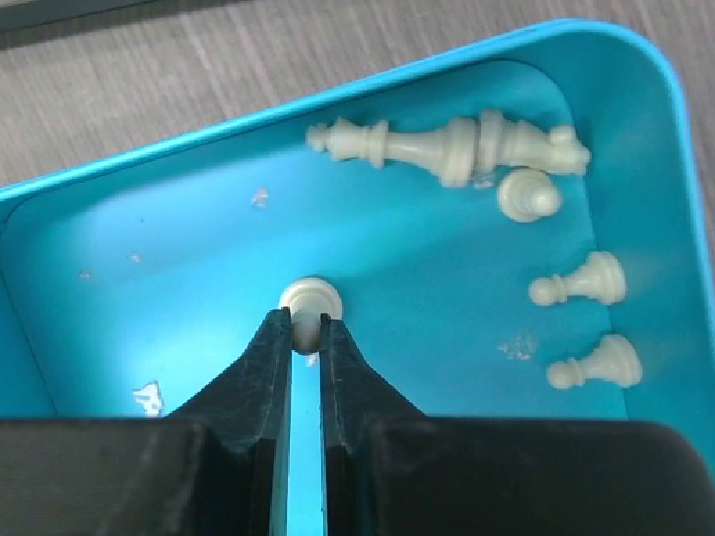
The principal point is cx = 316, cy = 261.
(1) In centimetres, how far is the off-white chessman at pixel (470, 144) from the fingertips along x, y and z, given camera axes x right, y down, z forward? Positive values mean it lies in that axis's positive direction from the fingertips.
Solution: (4.3, -4.8, -0.8)
